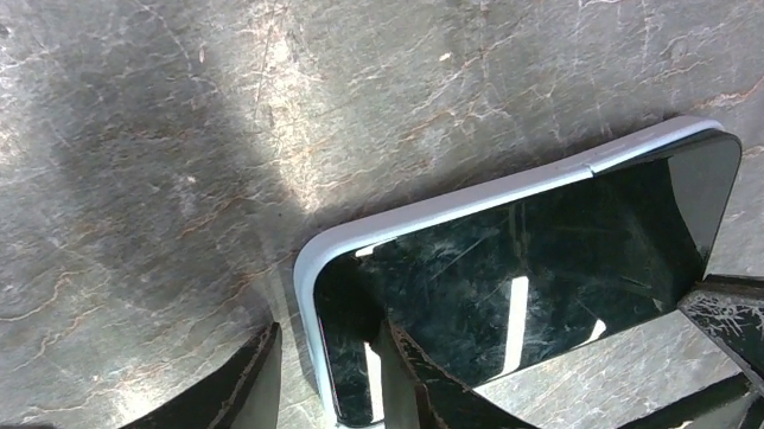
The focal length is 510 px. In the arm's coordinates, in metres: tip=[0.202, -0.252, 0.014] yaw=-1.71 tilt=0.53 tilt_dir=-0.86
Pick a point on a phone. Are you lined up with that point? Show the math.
Phone: at (529, 263)
Spot straight below the gripper: (330, 335)
Gap right in the picture ≈ 0.065 m
Gap up in the picture ≈ 0.014 m
Picture right, in the arm's axes = (cos(yaw), sin(yaw)) = (cos(-1.71), sin(-1.71)) = (-0.139, -0.990)
Picture up, in the arm's axes = (-sin(yaw), cos(yaw)) = (0.990, -0.139)
Move = gap right · picture right + gap up · picture up = 0.065 · (-0.139, -0.990) + 0.014 · (0.990, -0.139) = (0.005, -0.066) m
New position = tip + move = (0.202, -0.252) + (0.005, -0.066) = (0.207, -0.318) m
Distance to move = √(0.005² + (-0.066)²) = 0.066 m
Lined up (within 0.02 m)? 0.066 ≥ 0.02, so no
